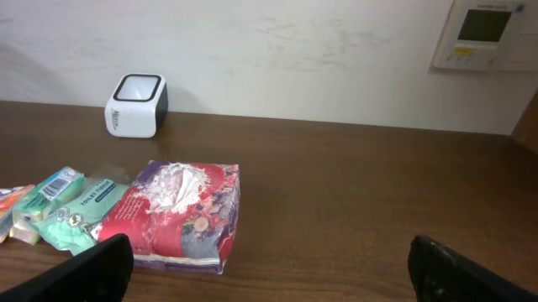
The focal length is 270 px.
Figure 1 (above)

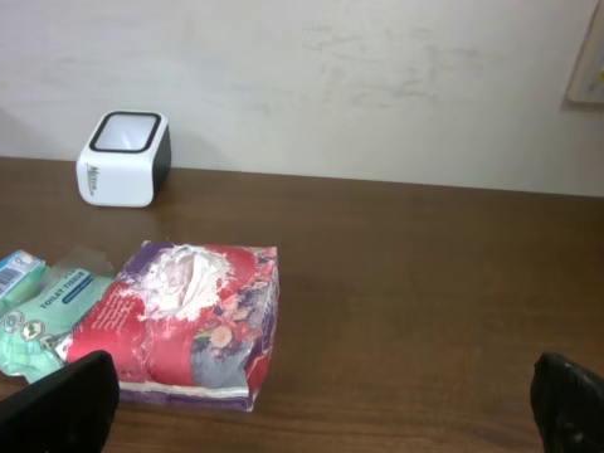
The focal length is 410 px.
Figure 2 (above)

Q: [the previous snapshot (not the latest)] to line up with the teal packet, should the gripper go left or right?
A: left
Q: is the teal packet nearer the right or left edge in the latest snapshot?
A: left
